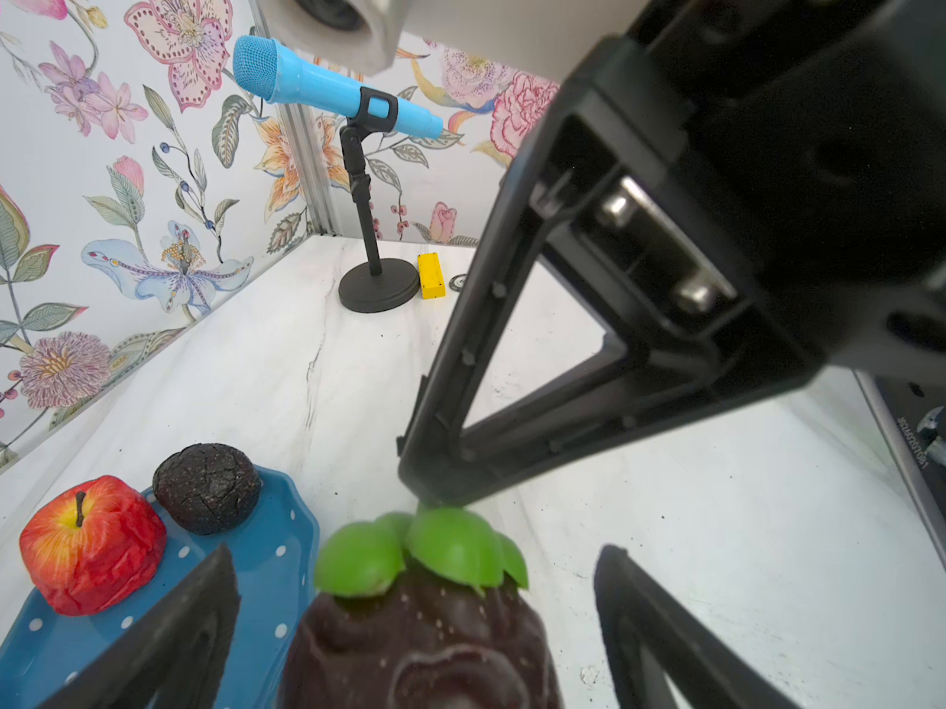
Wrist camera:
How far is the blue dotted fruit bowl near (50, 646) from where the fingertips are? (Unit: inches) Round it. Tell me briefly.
Close to 12 inches.
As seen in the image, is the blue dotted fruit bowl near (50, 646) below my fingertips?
Yes.
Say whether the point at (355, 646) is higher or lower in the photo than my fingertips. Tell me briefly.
In the photo, the point at (355, 646) appears lower than the fingertips.
